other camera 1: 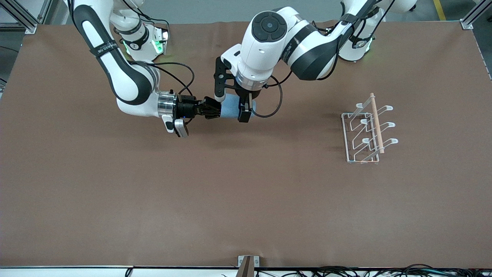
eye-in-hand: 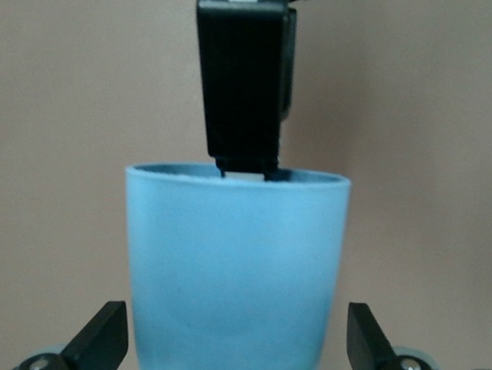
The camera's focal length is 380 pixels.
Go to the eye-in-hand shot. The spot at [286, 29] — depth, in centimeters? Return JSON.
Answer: {"estimate_cm": 13.5}
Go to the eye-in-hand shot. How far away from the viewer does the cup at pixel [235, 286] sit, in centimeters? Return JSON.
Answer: {"estimate_cm": 13.5}
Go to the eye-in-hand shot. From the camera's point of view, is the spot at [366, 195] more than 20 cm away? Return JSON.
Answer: {"estimate": true}
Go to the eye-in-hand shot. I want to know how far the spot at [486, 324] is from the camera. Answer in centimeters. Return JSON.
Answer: {"estimate_cm": 44.6}
